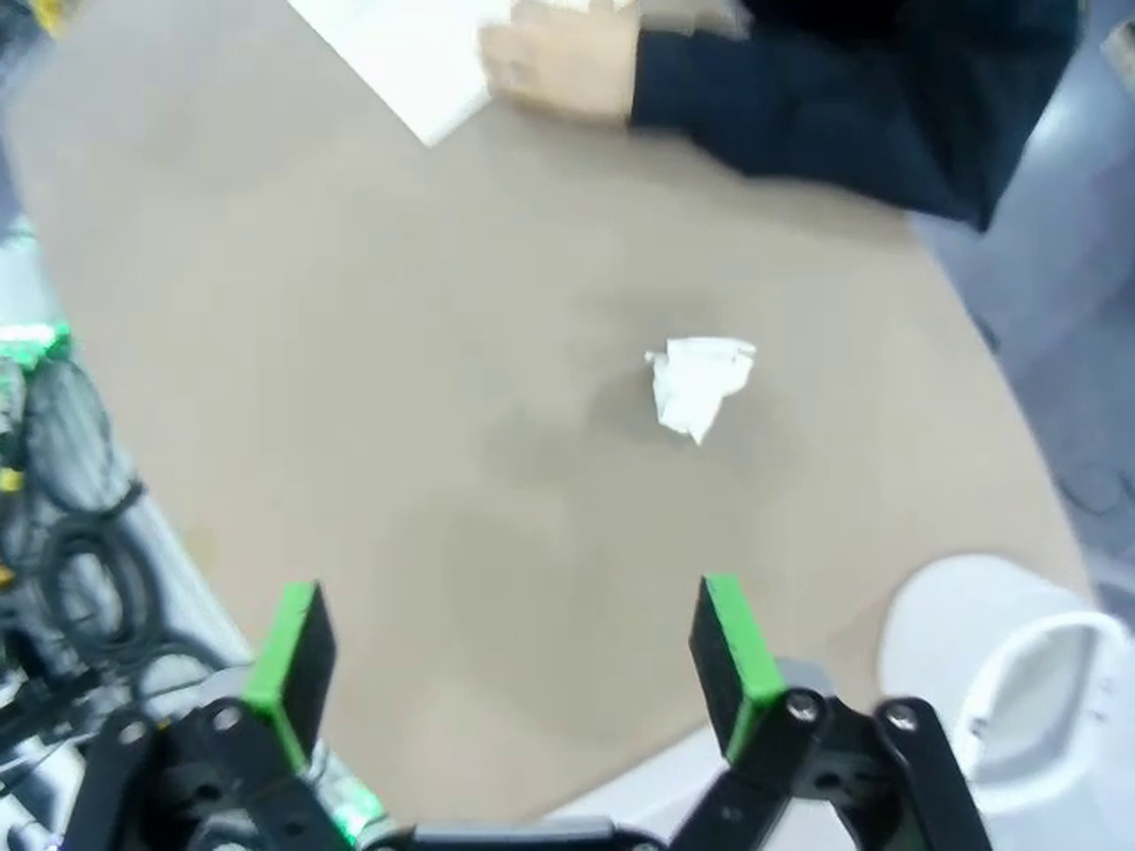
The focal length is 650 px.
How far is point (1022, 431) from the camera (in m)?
0.39
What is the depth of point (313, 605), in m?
0.12
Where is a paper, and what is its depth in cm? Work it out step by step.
Position in the image: (699, 371)
Endpoints: (666, 426), (712, 338)
Apparent size = √((712 - 666)² + (426 - 338)²) = 99 px
Real size ≈ 6.3 cm
Depth = focal length × real size / apparent size = 650 × 6.3 / 99 = 41.4 cm
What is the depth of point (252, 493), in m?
0.45
